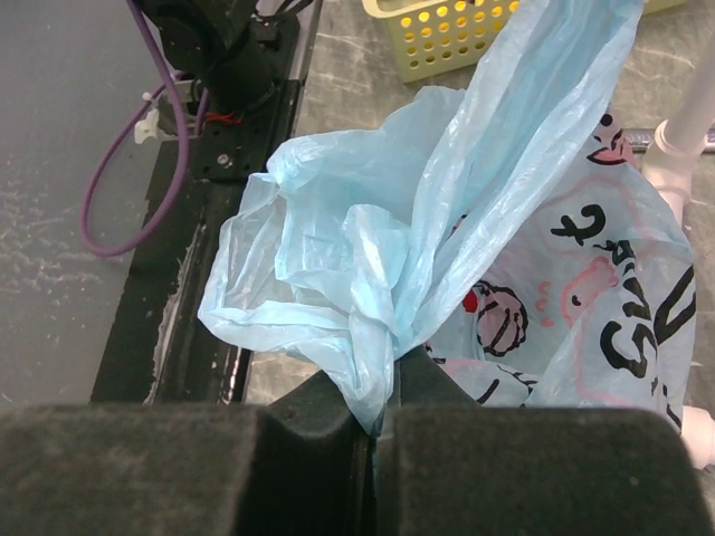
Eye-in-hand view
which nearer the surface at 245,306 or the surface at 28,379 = surface at 245,306
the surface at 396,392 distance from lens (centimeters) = 8.7
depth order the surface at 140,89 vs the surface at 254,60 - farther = surface at 140,89
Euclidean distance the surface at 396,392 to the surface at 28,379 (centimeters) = 43.6
